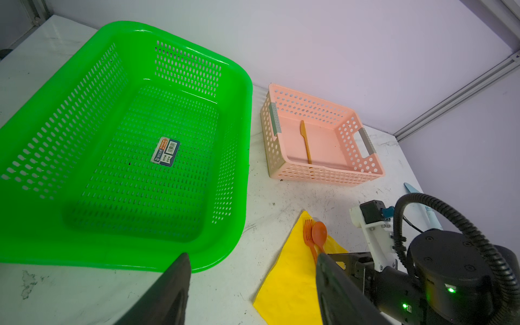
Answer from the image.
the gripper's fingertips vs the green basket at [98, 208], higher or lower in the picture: lower
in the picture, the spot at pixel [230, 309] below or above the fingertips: below
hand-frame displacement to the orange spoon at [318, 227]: right 134 mm, down 198 mm, forward 216 mm
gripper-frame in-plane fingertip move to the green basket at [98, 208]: left 221 mm, down 87 mm
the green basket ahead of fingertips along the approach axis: 146 mm
